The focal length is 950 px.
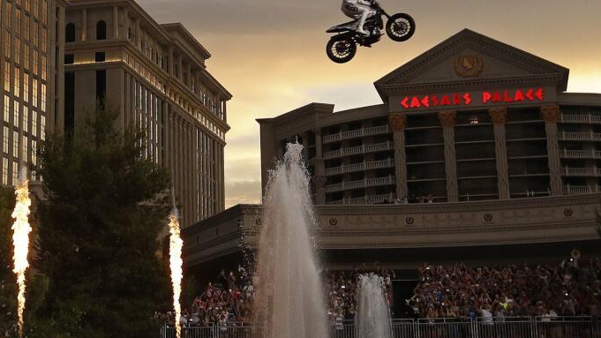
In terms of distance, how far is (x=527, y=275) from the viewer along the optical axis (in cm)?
4288

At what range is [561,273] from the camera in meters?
43.0

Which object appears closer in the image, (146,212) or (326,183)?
(146,212)

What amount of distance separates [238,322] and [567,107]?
4488cm

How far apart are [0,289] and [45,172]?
5157 millimetres

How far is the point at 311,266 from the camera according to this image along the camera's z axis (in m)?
28.9

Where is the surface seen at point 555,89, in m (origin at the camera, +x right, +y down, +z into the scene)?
(19.11, -5.95, 70.67)

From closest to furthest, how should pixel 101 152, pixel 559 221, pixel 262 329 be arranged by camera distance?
1. pixel 262 329
2. pixel 101 152
3. pixel 559 221

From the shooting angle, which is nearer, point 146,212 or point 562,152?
point 146,212

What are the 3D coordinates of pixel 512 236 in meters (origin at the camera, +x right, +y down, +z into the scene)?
(11.23, 3.55, 50.08)

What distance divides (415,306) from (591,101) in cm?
3951

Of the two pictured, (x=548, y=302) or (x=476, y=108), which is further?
(x=476, y=108)

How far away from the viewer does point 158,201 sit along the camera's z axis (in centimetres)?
4072

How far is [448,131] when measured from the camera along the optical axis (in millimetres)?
71887

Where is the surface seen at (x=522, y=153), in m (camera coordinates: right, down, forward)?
(16.94, -1.14, 71.91)

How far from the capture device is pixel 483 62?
7077 cm

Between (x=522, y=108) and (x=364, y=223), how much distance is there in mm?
25990

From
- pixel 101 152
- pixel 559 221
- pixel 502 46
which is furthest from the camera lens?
pixel 502 46

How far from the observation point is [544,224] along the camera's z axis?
49.6 meters

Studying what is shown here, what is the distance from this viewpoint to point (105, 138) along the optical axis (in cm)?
4060

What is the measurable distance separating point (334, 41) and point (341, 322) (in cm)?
989

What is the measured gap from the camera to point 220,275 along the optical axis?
5220 cm

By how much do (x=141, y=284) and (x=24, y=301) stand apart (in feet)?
15.7
